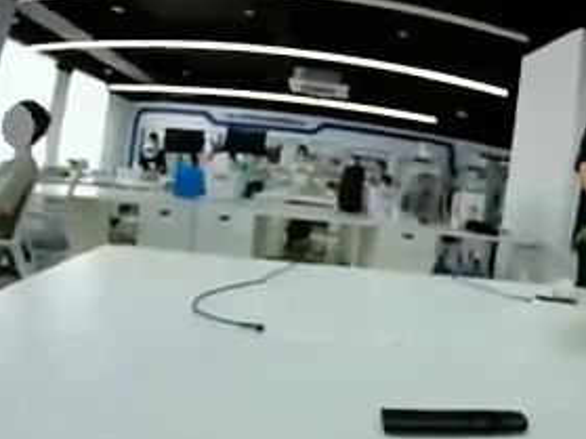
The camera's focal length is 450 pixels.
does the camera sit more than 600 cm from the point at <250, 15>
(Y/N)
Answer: N.
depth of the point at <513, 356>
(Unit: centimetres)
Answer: 57.9
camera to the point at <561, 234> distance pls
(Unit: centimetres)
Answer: 259.2
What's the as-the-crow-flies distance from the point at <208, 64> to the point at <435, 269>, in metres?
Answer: 4.031
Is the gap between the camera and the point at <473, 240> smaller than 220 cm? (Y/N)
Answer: N.
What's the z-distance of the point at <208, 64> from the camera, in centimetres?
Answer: 543.3
